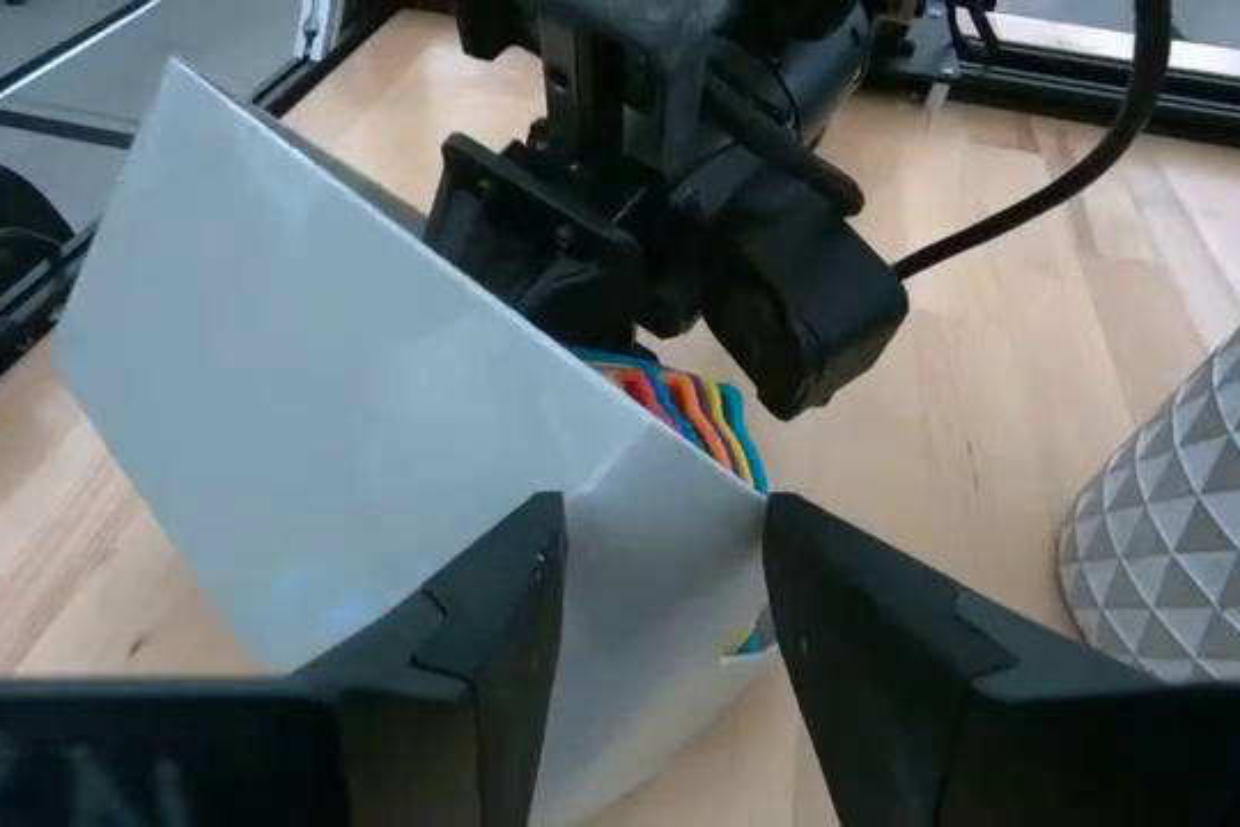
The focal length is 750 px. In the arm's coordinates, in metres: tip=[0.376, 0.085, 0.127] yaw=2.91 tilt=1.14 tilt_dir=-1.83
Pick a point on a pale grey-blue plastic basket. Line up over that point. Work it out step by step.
Pale grey-blue plastic basket: at (375, 437)
Spot straight below the gripper: (673, 537)
Gap right in the picture: about -0.051 m
Gap up in the picture: about 0.027 m
Picture right, in the arm's axes = (cos(yaw), sin(yaw)) = (cos(2.91), sin(2.91)) = (-0.973, 0.230)
Picture up, in the arm's axes = (-sin(yaw), cos(yaw)) = (-0.230, -0.973)
Move = gap right * picture right + gap up * picture up = -0.051 * (-0.973, 0.230) + 0.027 * (-0.230, -0.973) = (0.043, -0.038) m
Goal = tip + move = (0.376, 0.085) + (0.043, -0.038) = (0.419, 0.047) m
Distance to move = sqrt(0.043^2 + (-0.038)^2) = 0.057 m
Lined up before moving (within 0.02 m)? 0.057 >= 0.02, so no
